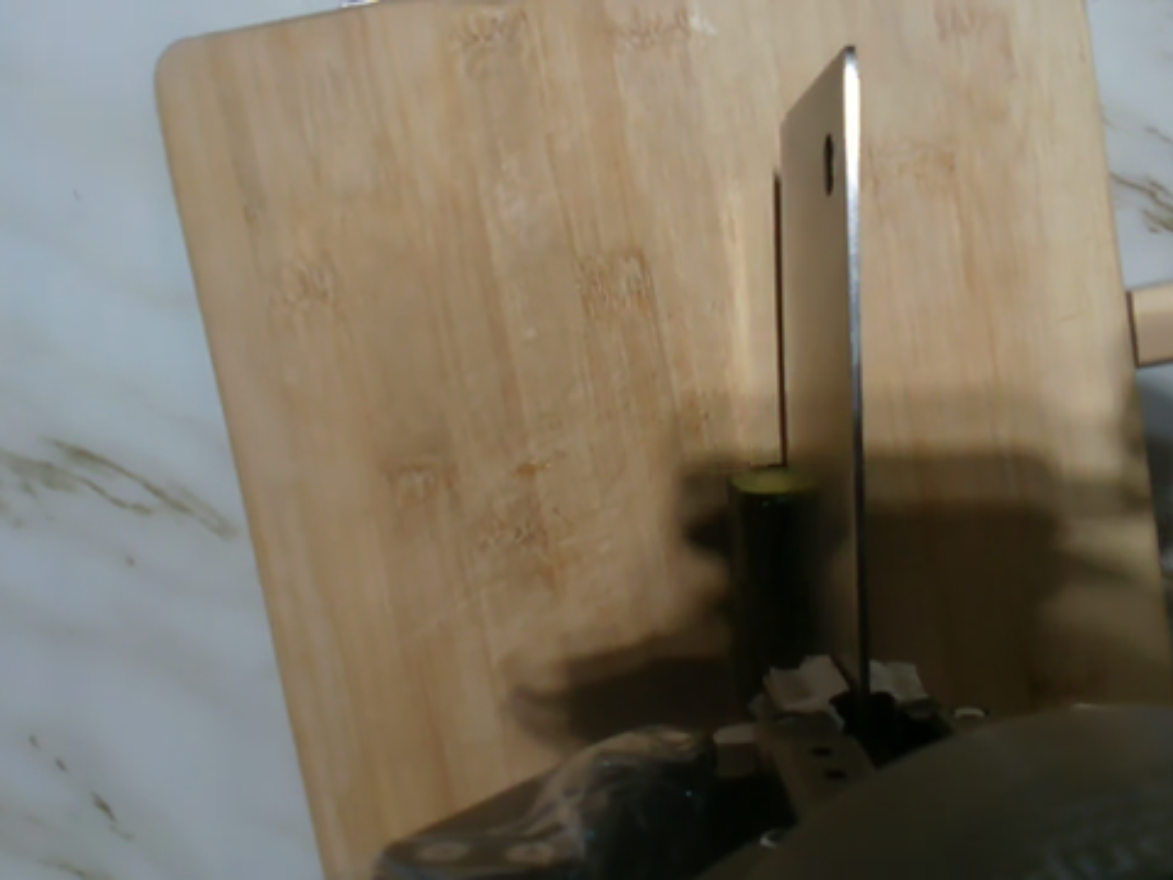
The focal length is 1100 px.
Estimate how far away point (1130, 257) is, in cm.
30.1
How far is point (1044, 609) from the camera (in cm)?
29.3
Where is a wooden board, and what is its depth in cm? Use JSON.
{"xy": [472, 172], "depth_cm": 28.3}
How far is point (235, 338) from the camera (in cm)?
28.9
